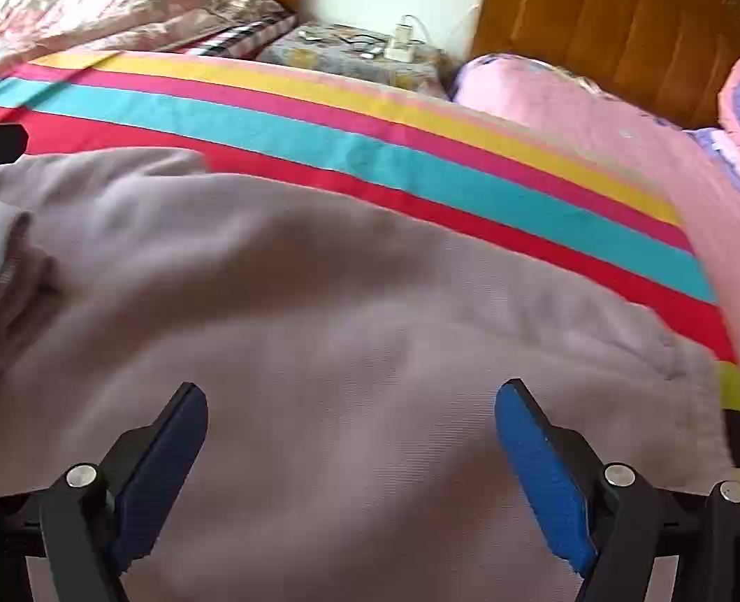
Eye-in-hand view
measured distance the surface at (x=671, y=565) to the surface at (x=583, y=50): 1383 millimeters
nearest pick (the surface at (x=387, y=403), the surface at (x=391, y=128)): the surface at (x=387, y=403)
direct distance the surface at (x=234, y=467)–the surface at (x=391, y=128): 302 millimeters
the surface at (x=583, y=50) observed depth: 1057 millimeters
